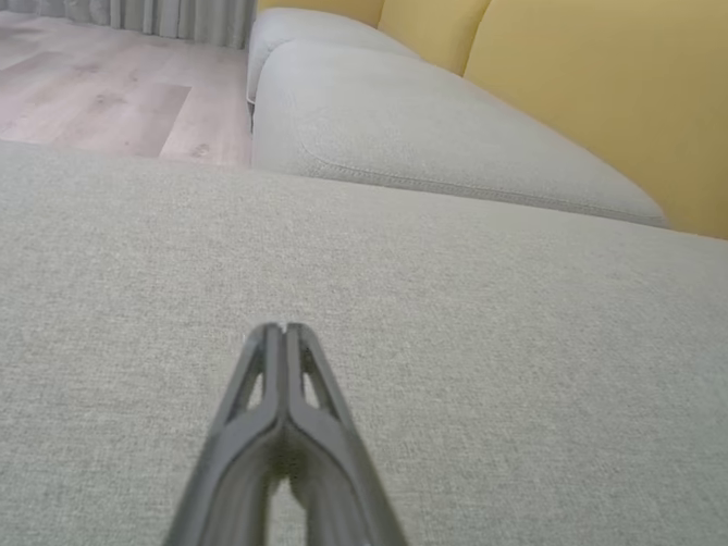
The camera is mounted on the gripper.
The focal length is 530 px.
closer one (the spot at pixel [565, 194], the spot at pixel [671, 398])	the spot at pixel [671, 398]
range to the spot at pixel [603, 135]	1.028 meters
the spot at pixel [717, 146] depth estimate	0.805 meters
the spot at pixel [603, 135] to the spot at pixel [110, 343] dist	1.010 meters
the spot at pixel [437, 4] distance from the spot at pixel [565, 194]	1.445 meters
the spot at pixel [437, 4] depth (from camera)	1.926 meters
